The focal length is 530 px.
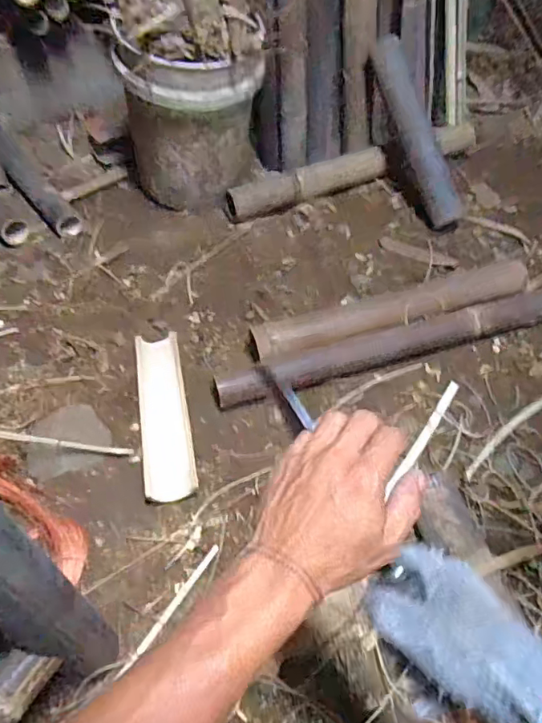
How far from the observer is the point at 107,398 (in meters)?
0.935

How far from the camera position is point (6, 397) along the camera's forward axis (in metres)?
0.920

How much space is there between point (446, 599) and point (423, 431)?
547 millimetres

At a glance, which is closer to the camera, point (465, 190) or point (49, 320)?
point (49, 320)

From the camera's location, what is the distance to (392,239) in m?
1.218

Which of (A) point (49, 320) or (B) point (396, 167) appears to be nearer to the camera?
(A) point (49, 320)

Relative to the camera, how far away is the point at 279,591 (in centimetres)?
30.6

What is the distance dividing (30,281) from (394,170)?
896mm

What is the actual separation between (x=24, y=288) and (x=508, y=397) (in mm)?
972

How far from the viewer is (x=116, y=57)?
104.4 cm

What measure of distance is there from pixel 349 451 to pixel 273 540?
0.244 feet

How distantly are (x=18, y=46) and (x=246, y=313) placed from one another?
0.967 meters

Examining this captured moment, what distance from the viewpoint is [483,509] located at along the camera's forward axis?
2.642 ft

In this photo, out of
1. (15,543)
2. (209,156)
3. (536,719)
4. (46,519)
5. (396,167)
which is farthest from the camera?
(396,167)

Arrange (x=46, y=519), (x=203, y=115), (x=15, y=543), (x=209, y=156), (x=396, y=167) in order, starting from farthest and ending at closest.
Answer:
(x=396, y=167) → (x=209, y=156) → (x=203, y=115) → (x=46, y=519) → (x=15, y=543)

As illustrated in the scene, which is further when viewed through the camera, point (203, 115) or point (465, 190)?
point (465, 190)

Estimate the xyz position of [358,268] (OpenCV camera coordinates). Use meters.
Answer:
(0.196, -0.206, 1.180)

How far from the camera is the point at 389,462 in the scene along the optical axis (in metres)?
0.343

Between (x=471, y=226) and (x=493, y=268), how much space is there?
0.712 ft

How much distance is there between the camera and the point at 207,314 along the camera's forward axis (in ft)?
3.542

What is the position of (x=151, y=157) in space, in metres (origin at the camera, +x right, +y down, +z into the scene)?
(-0.268, -0.457, 1.186)

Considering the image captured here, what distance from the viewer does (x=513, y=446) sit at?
2.862 ft

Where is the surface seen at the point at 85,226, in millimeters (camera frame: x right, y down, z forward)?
(-423, -308, 1206)
